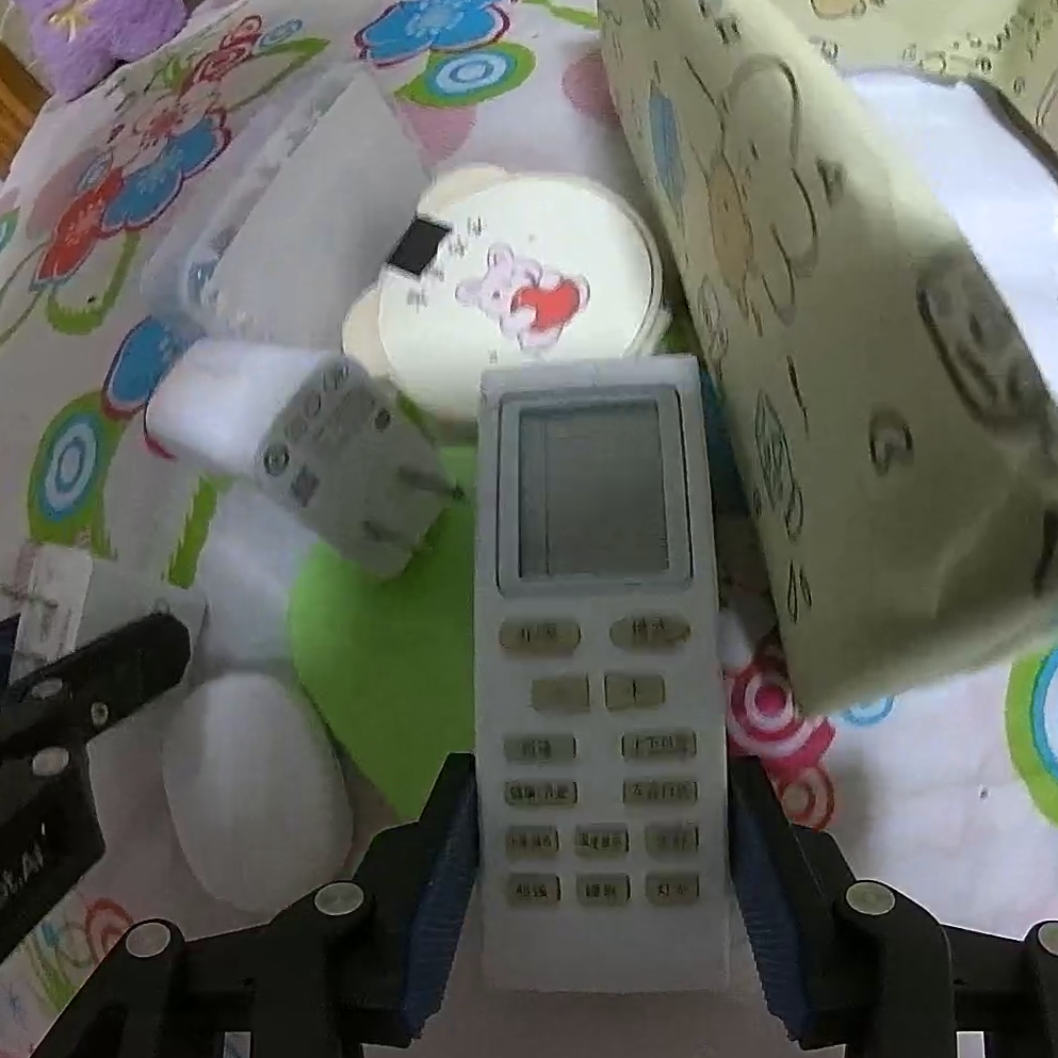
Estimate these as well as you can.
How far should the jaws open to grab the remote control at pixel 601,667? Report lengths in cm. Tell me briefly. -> The remote control at pixel 601,667 is roughly 4.3 centimeters across.
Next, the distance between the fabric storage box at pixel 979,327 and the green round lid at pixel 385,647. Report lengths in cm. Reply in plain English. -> Straight-line distance, the fabric storage box at pixel 979,327 to the green round lid at pixel 385,647: 12.6 centimeters.
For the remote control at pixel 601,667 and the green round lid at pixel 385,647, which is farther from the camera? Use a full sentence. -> Checking the remote control at pixel 601,667 against the green round lid at pixel 385,647, the farther from the camera turns out to be the green round lid.
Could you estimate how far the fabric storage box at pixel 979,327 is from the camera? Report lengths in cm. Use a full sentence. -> The depth of the fabric storage box at pixel 979,327 is 4.3 centimeters.
